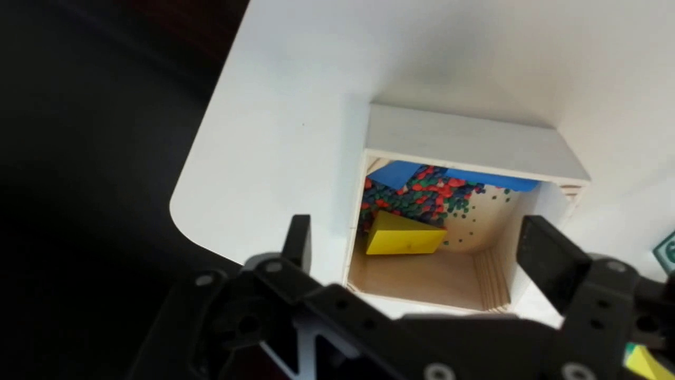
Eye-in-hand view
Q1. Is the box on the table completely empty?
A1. No, it has things inside.

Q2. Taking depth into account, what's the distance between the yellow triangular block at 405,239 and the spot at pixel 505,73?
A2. 145 millimeters

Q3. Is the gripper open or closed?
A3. The gripper is open, with its fingers spread apart.

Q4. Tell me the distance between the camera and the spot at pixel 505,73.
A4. 243 millimeters

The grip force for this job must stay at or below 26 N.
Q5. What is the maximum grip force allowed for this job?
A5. 26 N

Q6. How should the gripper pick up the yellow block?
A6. Lower in slowly and grip it by opposite sides, keeping clear of the box walls.

